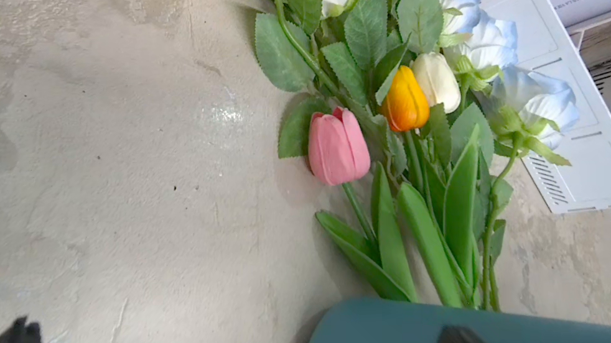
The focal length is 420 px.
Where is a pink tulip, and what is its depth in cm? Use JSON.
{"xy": [339, 156], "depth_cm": 24.9}
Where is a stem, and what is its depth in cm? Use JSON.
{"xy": [368, 231], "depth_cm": 26.4}
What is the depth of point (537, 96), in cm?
37.6
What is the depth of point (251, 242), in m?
0.230
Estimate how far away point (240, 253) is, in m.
0.225
